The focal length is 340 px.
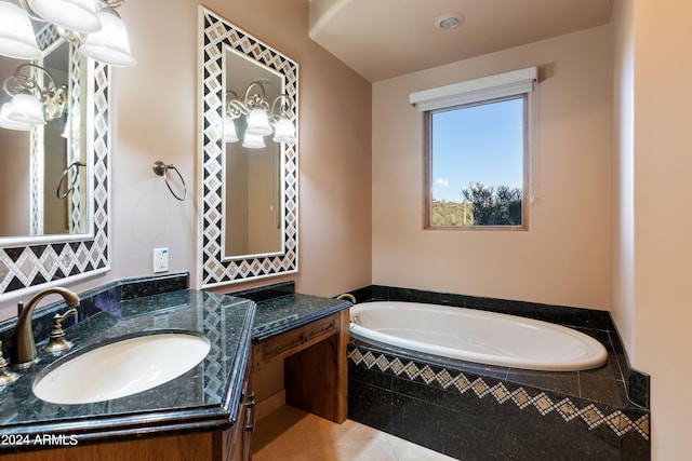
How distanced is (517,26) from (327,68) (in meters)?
1.37

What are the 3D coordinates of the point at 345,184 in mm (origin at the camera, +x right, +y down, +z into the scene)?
(-5, -396, 2883)

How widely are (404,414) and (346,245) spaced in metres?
1.40

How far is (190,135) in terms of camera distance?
1735 millimetres

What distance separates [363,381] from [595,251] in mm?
1813

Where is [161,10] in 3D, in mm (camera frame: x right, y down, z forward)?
(-864, -1034, 1588)

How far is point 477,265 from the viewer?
2770 mm

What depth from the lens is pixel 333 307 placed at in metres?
1.97

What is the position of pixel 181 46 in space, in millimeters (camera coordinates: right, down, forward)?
(-816, -909, 1676)

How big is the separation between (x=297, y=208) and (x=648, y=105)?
1.89 meters

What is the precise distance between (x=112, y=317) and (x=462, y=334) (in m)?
2.29

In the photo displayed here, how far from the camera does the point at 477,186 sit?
2.81m

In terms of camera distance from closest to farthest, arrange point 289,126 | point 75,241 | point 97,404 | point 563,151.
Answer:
point 97,404 < point 75,241 < point 289,126 < point 563,151

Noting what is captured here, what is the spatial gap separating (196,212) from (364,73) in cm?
207

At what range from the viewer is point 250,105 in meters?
2.01

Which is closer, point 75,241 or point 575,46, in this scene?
point 75,241

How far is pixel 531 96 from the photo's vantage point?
2.54 meters

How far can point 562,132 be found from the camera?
2.43 m

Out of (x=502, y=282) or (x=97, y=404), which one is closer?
(x=97, y=404)

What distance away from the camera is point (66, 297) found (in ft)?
2.95

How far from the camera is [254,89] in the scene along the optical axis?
208cm

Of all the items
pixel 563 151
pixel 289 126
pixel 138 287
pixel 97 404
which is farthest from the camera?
pixel 563 151

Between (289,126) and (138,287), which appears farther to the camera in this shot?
(289,126)
